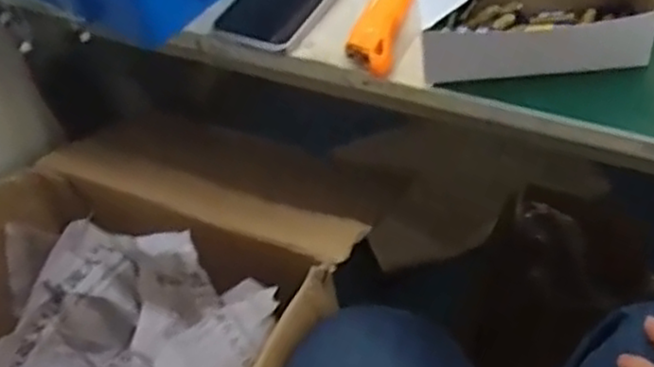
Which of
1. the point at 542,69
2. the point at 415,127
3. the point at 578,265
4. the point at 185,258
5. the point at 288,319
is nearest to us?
the point at 542,69

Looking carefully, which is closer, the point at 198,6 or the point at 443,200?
the point at 198,6

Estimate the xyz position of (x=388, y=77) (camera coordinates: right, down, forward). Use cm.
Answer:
(4.8, -8.3, 56.9)

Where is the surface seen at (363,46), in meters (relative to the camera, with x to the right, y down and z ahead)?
(0.029, -0.106, 0.567)

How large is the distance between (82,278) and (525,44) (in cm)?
50.1

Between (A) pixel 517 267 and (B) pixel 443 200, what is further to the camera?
(B) pixel 443 200

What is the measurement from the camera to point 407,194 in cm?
148.5

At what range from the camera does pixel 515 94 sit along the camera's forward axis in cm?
56.4

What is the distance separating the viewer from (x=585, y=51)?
1.740 ft

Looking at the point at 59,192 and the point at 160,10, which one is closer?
the point at 160,10

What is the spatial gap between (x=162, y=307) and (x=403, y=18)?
376mm

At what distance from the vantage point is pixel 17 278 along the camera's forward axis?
2.719ft

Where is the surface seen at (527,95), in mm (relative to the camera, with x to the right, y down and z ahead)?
(158, -70, 563)

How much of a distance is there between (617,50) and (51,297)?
58.5cm

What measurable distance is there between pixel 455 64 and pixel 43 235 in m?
0.497

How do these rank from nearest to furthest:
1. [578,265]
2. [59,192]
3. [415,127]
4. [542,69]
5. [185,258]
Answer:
[542,69], [185,258], [59,192], [578,265], [415,127]

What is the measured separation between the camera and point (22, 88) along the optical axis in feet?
2.687

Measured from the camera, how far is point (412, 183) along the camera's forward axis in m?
1.484

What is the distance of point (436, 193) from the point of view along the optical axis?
58.55 inches

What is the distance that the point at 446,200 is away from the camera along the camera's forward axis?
4.905 feet

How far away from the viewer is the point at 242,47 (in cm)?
63.5

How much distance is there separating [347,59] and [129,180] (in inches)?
10.66

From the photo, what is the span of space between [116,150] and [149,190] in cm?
9.0
